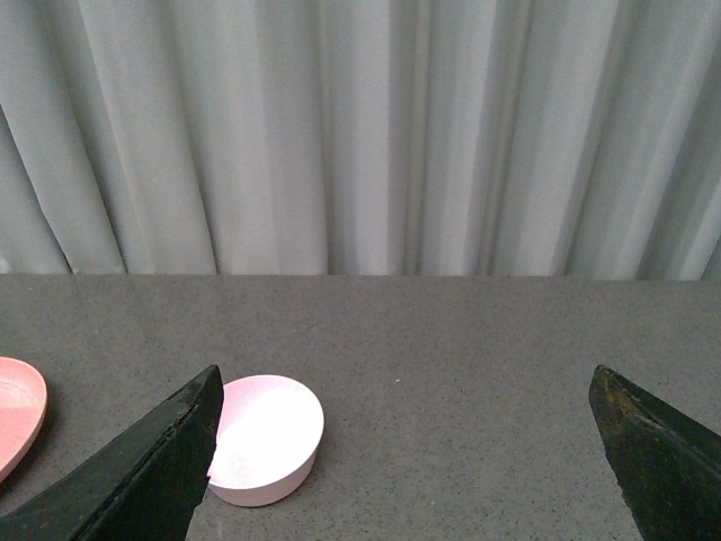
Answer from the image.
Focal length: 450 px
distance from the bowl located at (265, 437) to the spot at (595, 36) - 58.5cm.
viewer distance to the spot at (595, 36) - 52.8cm.
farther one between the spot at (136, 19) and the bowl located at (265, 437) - The spot at (136, 19).
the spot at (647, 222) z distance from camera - 66.5cm.
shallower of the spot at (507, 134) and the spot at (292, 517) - The spot at (292, 517).
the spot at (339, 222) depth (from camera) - 68.7cm.
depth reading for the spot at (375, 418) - 45.9cm.
